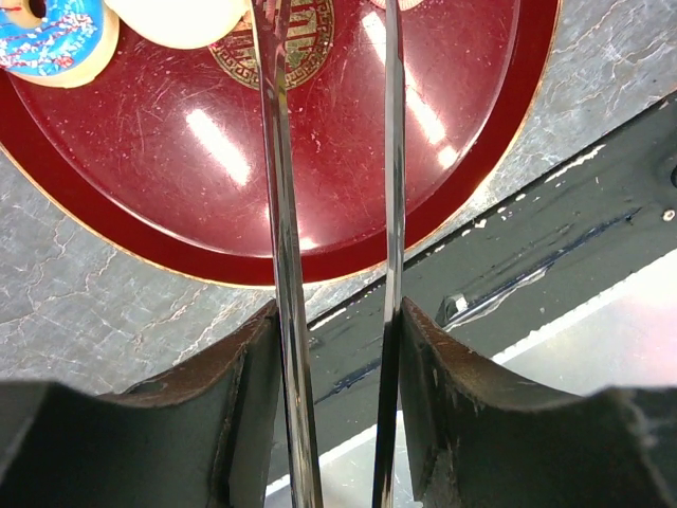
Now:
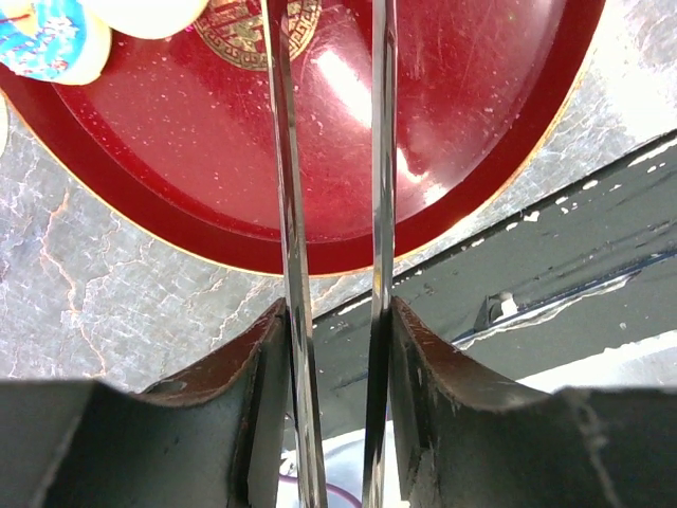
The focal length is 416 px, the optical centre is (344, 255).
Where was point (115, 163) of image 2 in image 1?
[81, 177]
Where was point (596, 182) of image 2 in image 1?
[524, 195]
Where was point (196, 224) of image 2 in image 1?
[172, 243]
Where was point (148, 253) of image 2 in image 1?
[96, 282]
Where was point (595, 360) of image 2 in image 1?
[523, 343]
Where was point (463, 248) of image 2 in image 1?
[428, 254]
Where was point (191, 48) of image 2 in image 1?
[200, 64]
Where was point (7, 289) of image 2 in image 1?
out of view
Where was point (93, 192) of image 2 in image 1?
[60, 204]
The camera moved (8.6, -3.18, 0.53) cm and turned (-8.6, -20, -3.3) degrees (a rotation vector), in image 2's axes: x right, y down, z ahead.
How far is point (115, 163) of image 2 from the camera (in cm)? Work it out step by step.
In image 1: (81, 177)
Lens distortion: small
Corrected for the turn = (81, 177) rotated by (8.6, 20, 3.3) degrees = (253, 115)
Parallax in x = 253 - 115 = 138 px
Pixels from centre = 253 - 344 = -91 px
Depth = (focal length · move right - pixels from centre · move ahead) / parallax = (416 · 8.6 - (-91) · 0.53) / 138 = (3577.6 - (-48.23)) / 138 = 3625.83 / 138 = 26.3 cm
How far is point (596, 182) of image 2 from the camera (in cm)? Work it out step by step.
In image 1: (524, 195)
Lens distortion: small
Corrected for the turn = (524, 195) rotated by (8.6, 20, 3.3) degrees = (757, 122)
Parallax in x = 757 - 596 = 161 px
Pixels from centre = 757 - 344 = 413 px
Depth = (focal length · move right - pixels from centre · move ahead) / parallax = (416 · 8.6 - 413 · 0.53) / 161 = (3577.6 - 218.89) / 161 = 3358.71 / 161 = 20.9 cm
